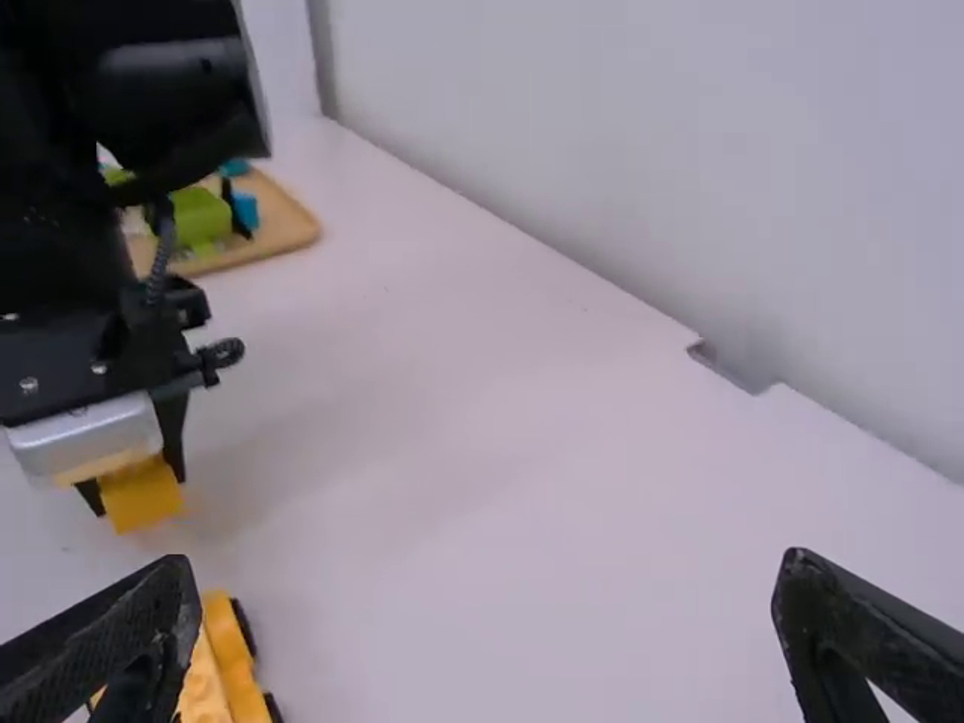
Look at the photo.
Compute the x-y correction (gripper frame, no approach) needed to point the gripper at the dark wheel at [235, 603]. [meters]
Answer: left: 0.112, down: 0.135
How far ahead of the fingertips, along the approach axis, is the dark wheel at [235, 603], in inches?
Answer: 4.7
